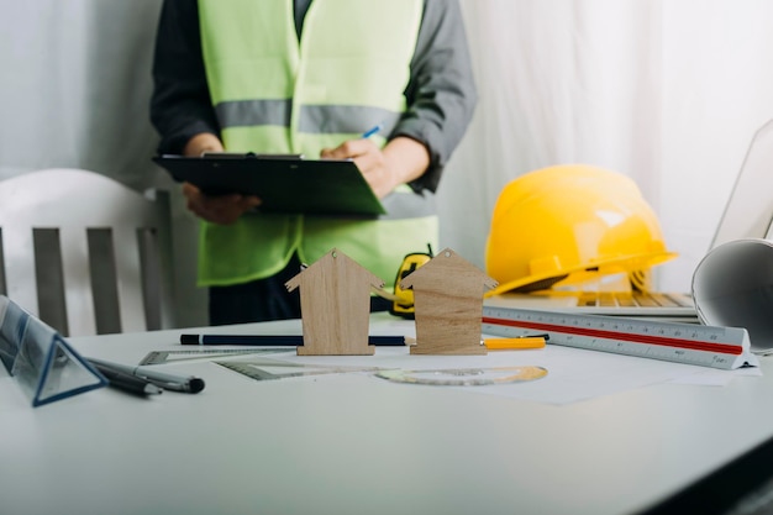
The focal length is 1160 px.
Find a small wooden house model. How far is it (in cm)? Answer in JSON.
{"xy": [448, 305], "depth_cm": 98.2}
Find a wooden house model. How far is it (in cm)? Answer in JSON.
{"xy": [335, 305], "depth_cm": 98.3}
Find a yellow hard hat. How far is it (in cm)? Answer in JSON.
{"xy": [569, 229], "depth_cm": 143.9}
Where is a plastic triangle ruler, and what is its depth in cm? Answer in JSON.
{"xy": [627, 336], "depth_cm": 98.8}
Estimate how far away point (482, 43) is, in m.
1.98
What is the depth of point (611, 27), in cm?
177.6
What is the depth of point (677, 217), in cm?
169.6
